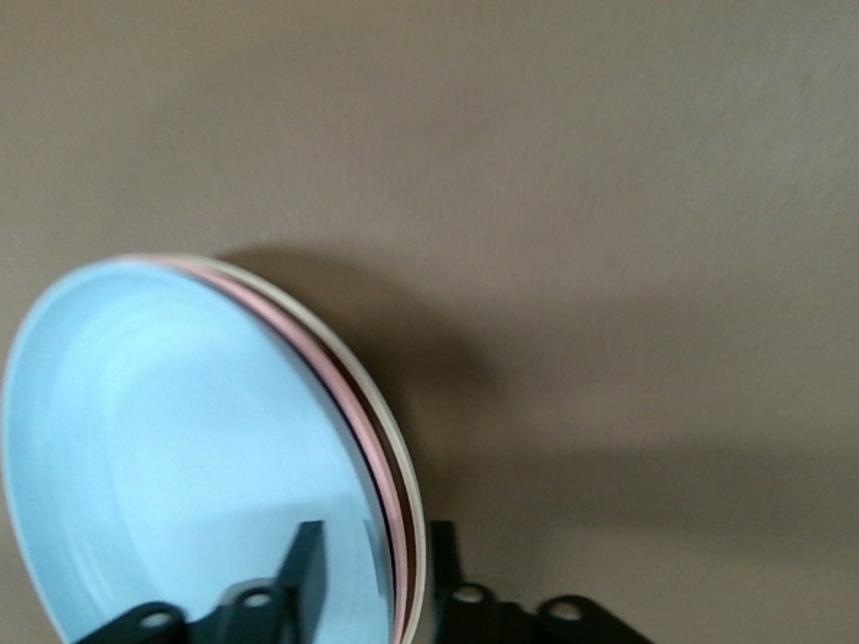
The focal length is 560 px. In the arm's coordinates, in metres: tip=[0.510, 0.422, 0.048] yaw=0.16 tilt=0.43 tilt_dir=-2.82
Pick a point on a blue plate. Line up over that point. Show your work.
Blue plate: at (172, 439)
Spot straight below the gripper: (375, 552)
Gap right in the image ≈ -0.080 m
Gap up in the image ≈ 0.023 m
Image right, in the arm's axes = (cos(yaw), sin(yaw)) = (cos(0.16), sin(0.16)) = (0.987, 0.159)
Image up, in the arm's axes = (-sin(yaw), cos(yaw)) = (-0.159, 0.987)
Move = gap right × image right + gap up × image up = -0.080 × (0.987, 0.159) + 0.023 × (-0.159, 0.987) = (-0.083, 0.010) m
New position = tip + move = (0.510, 0.422) + (-0.083, 0.010) = (0.427, 0.432) m
Length of the move = √((-0.083)² + 0.010²) = 0.084 m
Lined up to begin with (within 0.02 m)? 0.084 ≥ 0.02, so no
